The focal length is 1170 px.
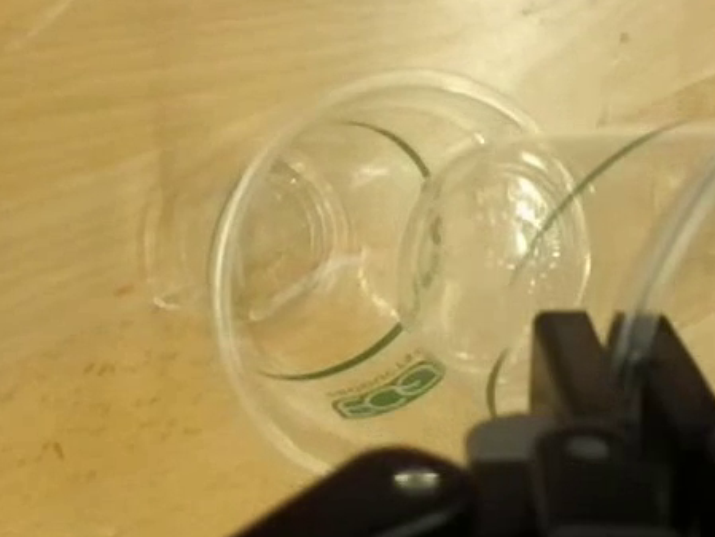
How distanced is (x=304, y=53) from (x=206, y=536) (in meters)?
0.15

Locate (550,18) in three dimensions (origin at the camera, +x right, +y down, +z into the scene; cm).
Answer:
(6.3, -8.1, 38.5)

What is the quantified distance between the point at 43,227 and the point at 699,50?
230 millimetres

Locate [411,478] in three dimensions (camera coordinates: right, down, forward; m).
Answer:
(0.006, 0.021, 0.117)

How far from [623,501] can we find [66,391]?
0.25m

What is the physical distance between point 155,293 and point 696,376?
0.722 feet

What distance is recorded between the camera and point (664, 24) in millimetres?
402

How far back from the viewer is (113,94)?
1.098ft

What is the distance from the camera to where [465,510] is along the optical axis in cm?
11.7

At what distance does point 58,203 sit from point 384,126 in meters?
0.10

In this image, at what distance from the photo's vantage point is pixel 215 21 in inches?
13.56

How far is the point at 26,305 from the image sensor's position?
328 millimetres

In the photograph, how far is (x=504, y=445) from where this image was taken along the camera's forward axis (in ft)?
0.45

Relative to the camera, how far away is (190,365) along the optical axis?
13.64 inches

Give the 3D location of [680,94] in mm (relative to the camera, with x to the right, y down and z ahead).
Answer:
(113, -60, 407)

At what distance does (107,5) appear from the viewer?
1.092ft

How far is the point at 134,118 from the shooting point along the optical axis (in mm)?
337

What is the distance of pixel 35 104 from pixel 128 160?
0.093 feet
